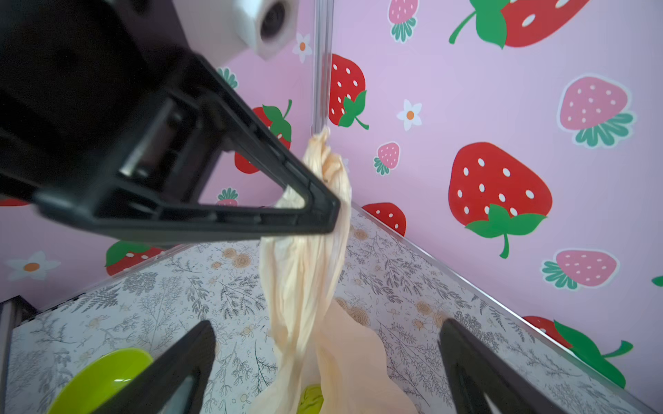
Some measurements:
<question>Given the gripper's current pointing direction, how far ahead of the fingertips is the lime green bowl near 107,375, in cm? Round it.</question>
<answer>13 cm.</answer>
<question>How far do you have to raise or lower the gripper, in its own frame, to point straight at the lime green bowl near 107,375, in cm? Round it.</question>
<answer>27 cm down.</answer>
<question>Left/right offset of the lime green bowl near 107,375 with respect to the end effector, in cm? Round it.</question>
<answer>31 cm to the left.</answer>
